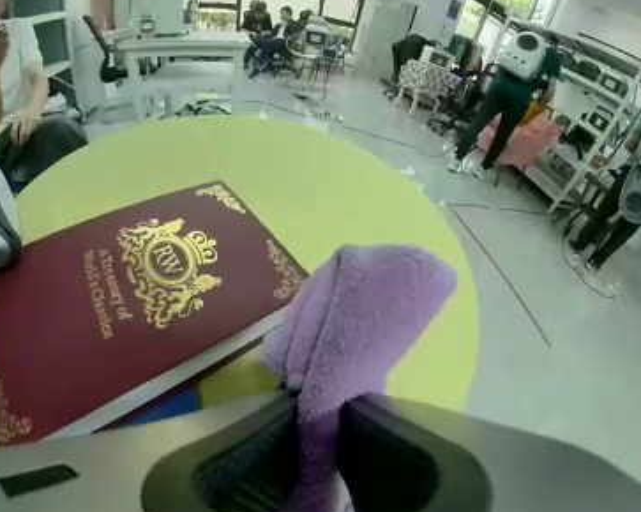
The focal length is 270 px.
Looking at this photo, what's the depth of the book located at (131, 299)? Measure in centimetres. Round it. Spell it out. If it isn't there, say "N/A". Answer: fifteen centimetres
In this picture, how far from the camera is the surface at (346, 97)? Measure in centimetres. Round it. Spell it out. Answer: three hundred sixty-six centimetres
